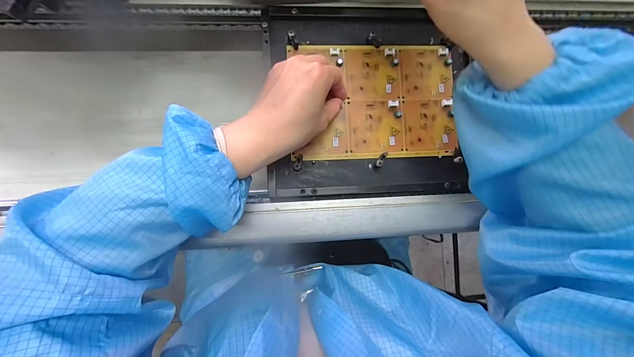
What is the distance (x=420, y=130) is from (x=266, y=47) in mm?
217

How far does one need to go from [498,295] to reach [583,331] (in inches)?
4.55

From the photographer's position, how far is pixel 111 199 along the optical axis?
0.656 ft

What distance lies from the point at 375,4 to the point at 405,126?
157 mm

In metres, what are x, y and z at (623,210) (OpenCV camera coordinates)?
(0.234, 0.025, 0.205)

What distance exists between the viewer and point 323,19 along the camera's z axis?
345 millimetres

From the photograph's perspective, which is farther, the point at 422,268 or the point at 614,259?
the point at 422,268

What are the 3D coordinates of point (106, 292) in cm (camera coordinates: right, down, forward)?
(-14.9, 8.0, 19.0)

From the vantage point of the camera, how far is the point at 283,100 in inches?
9.34

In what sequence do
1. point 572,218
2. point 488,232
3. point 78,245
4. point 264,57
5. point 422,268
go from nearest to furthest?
point 78,245, point 572,218, point 488,232, point 264,57, point 422,268

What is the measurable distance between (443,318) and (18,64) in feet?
2.093

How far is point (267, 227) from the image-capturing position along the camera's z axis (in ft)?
1.013

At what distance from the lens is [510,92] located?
0.688 feet

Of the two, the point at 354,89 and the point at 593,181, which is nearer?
the point at 593,181

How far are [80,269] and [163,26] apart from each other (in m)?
0.327

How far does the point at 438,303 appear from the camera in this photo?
0.258m

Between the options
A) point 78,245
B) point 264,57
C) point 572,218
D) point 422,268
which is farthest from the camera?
point 422,268

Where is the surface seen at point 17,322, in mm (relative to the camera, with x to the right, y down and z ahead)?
(-180, 86, 161)

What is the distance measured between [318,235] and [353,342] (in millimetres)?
116

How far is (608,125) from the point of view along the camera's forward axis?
0.191 metres

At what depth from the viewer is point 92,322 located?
198 mm

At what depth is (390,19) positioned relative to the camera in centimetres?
34.2

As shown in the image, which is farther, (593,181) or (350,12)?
(350,12)
